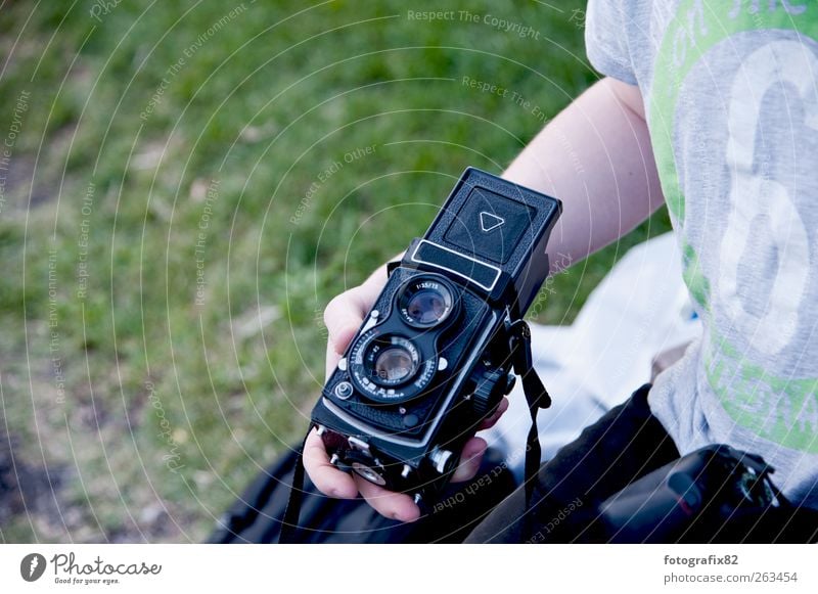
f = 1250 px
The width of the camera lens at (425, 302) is 2.9 cm.
